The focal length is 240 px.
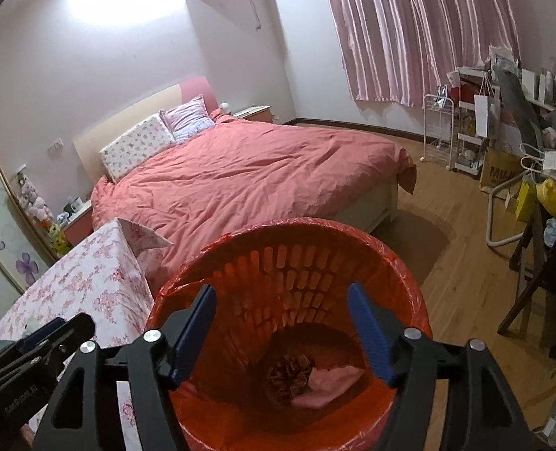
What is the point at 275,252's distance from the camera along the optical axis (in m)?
0.32

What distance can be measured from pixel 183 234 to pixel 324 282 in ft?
1.99

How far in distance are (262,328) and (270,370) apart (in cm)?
8.2

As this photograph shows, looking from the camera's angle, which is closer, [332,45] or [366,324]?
[366,324]

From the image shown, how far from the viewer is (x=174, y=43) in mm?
1743

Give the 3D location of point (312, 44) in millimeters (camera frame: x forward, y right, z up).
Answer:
(2114, 370, 2015)

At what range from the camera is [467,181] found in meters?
1.30

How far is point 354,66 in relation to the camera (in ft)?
6.31

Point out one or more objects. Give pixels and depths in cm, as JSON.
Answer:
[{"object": "red basket", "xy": [409, 280], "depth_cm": 18.5}]

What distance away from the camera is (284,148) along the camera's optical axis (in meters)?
1.16

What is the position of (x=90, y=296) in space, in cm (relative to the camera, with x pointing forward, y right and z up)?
(26.7, -28.0, -10.4)

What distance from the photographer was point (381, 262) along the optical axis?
0.22 metres

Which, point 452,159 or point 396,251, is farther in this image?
point 452,159

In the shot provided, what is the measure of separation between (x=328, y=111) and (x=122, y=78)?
2295 millimetres

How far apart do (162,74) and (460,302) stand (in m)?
2.84

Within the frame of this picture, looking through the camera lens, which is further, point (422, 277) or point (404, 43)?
point (404, 43)

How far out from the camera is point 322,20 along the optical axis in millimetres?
1813

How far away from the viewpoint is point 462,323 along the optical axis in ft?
2.25
